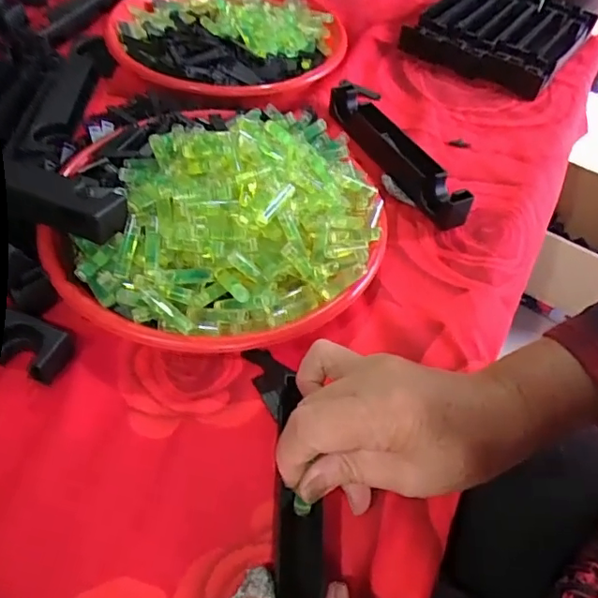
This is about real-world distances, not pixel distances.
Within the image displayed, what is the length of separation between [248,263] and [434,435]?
177 mm

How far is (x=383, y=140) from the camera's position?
498mm

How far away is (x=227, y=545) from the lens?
0.31 meters

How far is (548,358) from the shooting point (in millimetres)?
303

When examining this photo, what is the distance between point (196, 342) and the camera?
354mm

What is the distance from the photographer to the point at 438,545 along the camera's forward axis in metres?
0.33

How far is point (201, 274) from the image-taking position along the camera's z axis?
1.212 feet

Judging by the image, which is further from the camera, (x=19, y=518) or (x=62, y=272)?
(x=62, y=272)

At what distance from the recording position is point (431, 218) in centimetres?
47.2

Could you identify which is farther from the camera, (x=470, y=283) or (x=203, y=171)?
(x=470, y=283)

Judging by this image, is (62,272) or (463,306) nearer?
(62,272)

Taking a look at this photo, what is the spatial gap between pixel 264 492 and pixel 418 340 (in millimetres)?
154

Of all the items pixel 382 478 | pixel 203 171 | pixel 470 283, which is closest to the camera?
pixel 382 478

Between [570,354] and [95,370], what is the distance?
0.943 ft

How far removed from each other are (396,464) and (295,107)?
0.41m

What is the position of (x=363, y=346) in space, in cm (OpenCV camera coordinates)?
(4.6, 3.4, 40.0)

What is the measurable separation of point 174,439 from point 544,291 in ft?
2.67

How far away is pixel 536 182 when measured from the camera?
20.97 inches

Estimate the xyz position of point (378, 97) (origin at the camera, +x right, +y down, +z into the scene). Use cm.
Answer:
(8.2, -20.8, 58.1)

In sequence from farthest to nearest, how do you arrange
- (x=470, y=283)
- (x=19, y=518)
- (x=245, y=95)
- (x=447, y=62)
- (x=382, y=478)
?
(x=447, y=62) > (x=245, y=95) > (x=470, y=283) > (x=19, y=518) > (x=382, y=478)

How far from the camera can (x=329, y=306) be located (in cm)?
37.7

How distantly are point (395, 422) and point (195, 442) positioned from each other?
0.462ft

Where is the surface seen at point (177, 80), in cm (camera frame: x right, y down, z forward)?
(-11.4, -20.5, 52.5)
